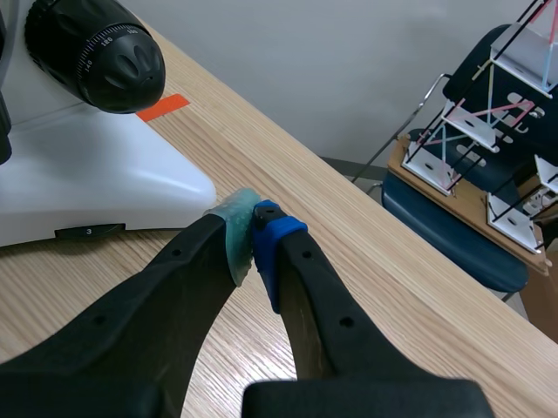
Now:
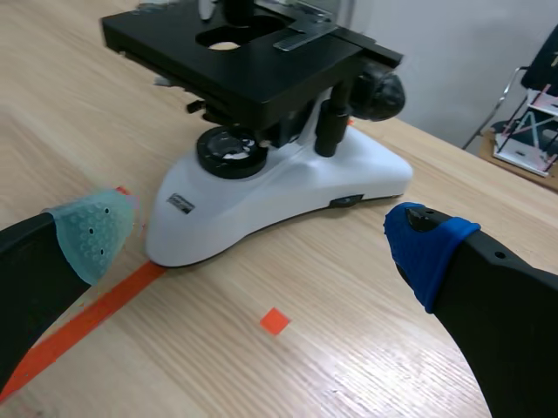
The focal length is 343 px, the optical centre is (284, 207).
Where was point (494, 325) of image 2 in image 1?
on the gripper
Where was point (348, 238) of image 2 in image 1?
[73, 293]
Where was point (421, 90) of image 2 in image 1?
[347, 80]
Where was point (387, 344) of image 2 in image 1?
out of view
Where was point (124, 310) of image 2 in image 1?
out of view
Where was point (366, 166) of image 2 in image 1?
[121, 181]
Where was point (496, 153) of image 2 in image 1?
[405, 163]
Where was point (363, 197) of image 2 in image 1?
[125, 227]
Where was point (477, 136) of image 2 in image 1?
[394, 140]
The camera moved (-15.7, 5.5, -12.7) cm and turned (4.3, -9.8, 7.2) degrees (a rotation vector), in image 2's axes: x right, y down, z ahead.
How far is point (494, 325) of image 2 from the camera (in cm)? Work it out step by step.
Same point in image 1: it moves with the camera, so can't triangulate
Depth by eye ≈ 7.5 cm
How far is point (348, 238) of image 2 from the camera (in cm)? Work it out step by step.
Same point in image 1: (73, 293)
Lens distortion: small
Without the rotation = (73, 293) rotated by (-4.3, 9.8, -7.2) degrees = (156, 334)
Parallax in x = 156 − 348 = -192 px
Pixels from centre = 156 − 284 = -128 px
Depth = (focal length × move right − pixels from centre × move ahead) / parallax = (343 × (-15.7) − (-128) × (-12.7)) / (-192) = (-5385.1 − 1625.6) / (-192) = -7010.7 / (-192) = 36.5 cm
